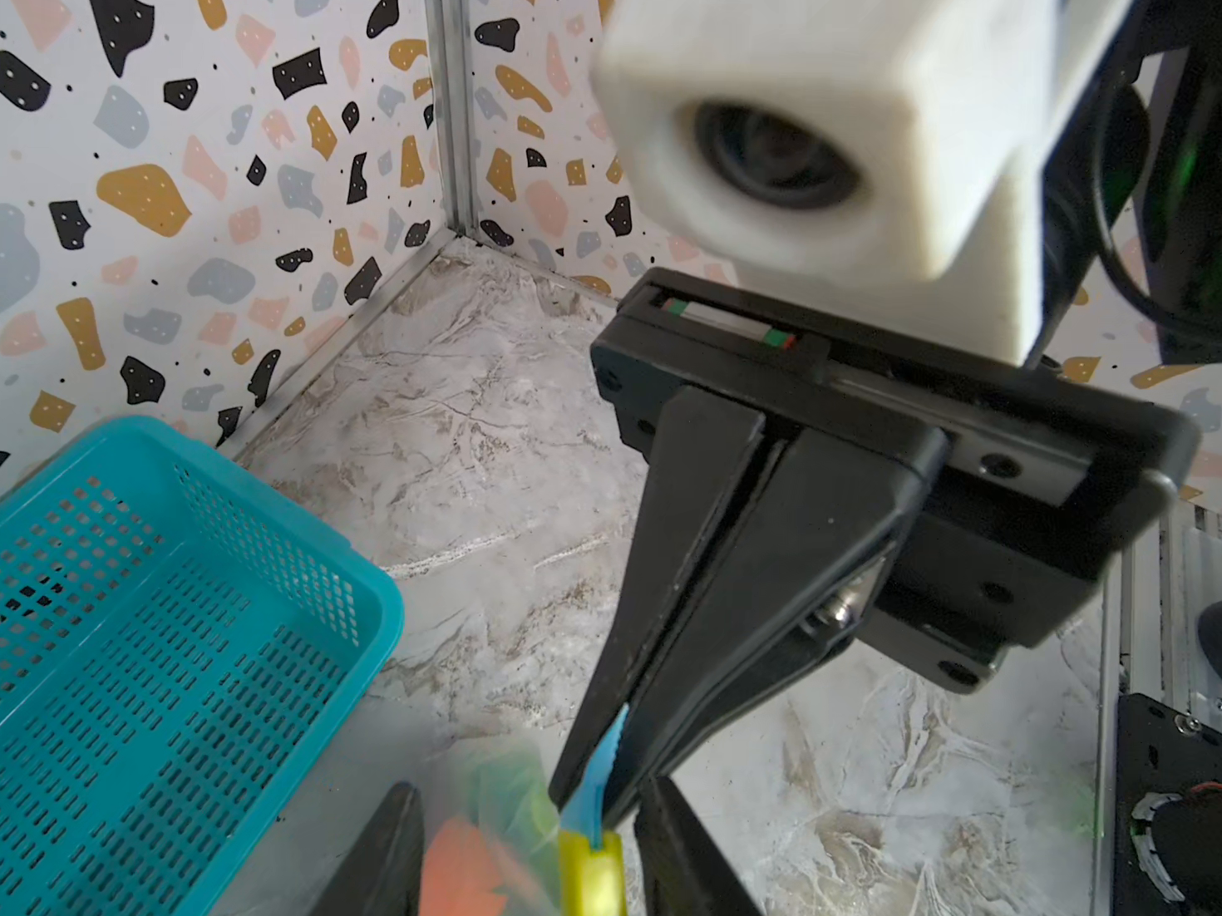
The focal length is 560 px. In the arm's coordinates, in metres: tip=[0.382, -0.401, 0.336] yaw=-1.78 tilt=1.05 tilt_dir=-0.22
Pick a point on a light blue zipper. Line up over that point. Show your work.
Light blue zipper: pixel (603, 750)
Spot straight below the gripper: (512, 876)
Gap right in the image: about 0.014 m
Gap up in the image: about 0.010 m
Image right, in the arm's axes = (cos(yaw), sin(yaw)) = (cos(-1.78), sin(-1.78)) = (-0.208, -0.978)
Image up, in the arm's axes = (-sin(yaw), cos(yaw)) = (0.978, -0.208)
Move = gap right * image right + gap up * image up = 0.014 * (-0.208, -0.978) + 0.010 * (0.978, -0.208) = (0.007, -0.016) m
Target = tip + move = (0.382, -0.401) + (0.007, -0.016) = (0.389, -0.417) m
Length of the move = sqrt(0.007^2 + (-0.016)^2) = 0.017 m
Already lined up (within 0.02 m)? 0.017 < 0.02, so yes
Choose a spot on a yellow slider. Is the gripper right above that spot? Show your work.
Yellow slider: pixel (591, 887)
Spot straight below the gripper: (512, 876)
Gap right in the image: about 0.010 m
Gap up in the image: about -0.009 m
Image right, in the arm's axes = (cos(yaw), sin(yaw)) = (cos(-1.78), sin(-1.78)) = (-0.208, -0.978)
Image up, in the arm's axes = (-sin(yaw), cos(yaw)) = (0.978, -0.208)
Move = gap right * image right + gap up * image up = 0.010 * (-0.208, -0.978) + (-0.009) * (0.978, -0.208) = (-0.011, -0.008) m
Target = tip + move = (0.382, -0.401) + (-0.011, -0.008) = (0.371, -0.409) m
Length of the move = sqrt((-0.011)^2 + (-0.008)^2) = 0.014 m
Lined up (within 0.02 m)? 0.014 < 0.02, so yes
